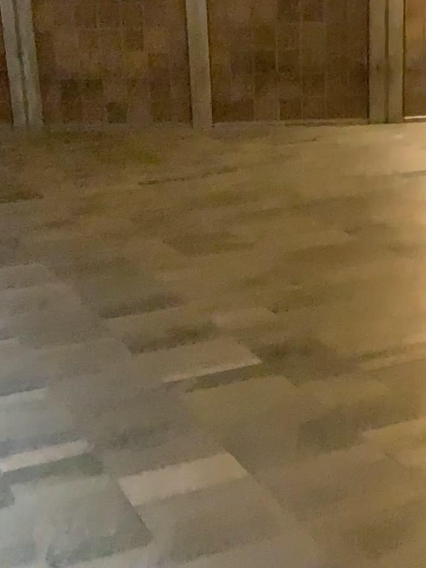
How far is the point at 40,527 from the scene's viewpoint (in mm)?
3051

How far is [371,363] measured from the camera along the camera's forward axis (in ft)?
13.6

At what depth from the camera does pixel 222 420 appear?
3.72 m

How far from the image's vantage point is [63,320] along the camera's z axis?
4.90 m

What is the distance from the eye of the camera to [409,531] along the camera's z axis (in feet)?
9.49

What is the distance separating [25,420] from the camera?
381cm

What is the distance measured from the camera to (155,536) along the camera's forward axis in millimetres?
2960
